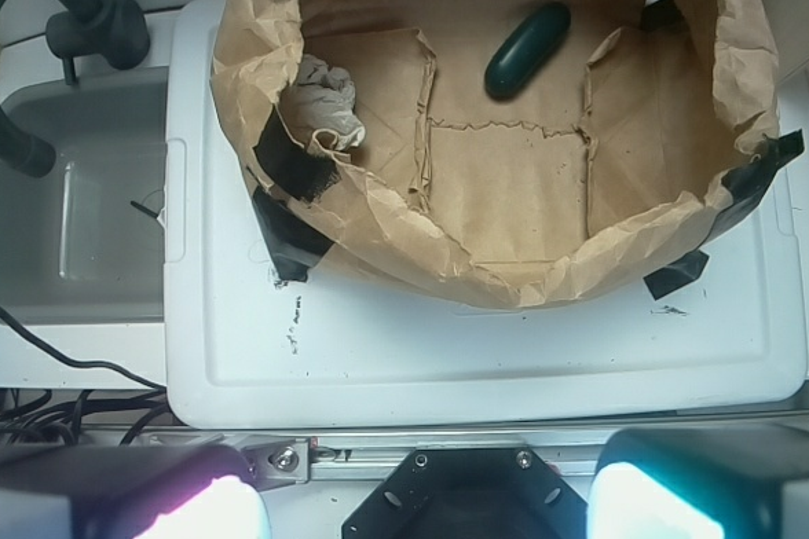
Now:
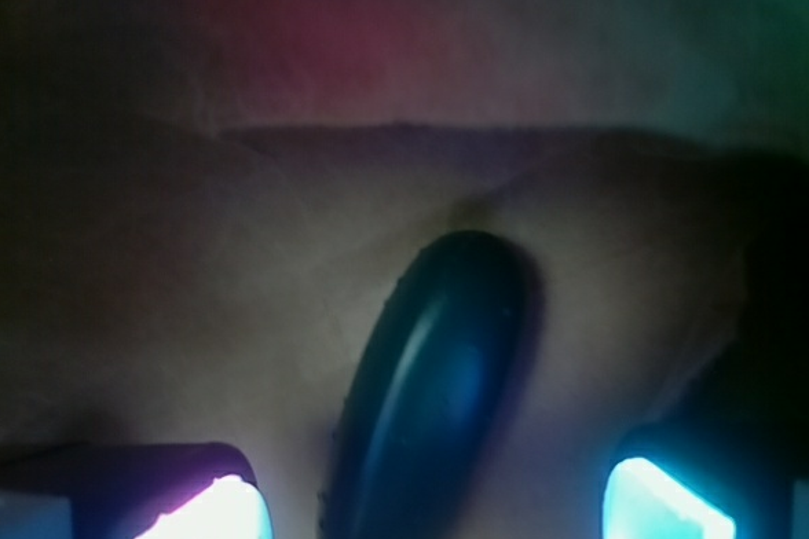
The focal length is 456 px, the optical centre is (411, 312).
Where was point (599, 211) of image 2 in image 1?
[587, 22]
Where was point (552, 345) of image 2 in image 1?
[565, 48]
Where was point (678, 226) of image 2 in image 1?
[604, 33]
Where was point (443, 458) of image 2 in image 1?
[539, 47]
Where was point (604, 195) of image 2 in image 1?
[589, 19]
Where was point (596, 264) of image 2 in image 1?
[582, 34]
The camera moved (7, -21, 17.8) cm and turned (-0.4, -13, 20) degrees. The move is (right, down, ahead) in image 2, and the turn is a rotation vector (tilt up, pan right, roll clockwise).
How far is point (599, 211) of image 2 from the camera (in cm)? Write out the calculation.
In image 1: (587, 22)
Lens distortion: too large to triangulate
Estimated depth ≈ 7.7 cm
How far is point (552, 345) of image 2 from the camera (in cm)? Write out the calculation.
In image 1: (565, 48)
Lens distortion: too large to triangulate
Estimated depth ≈ 8.0 cm
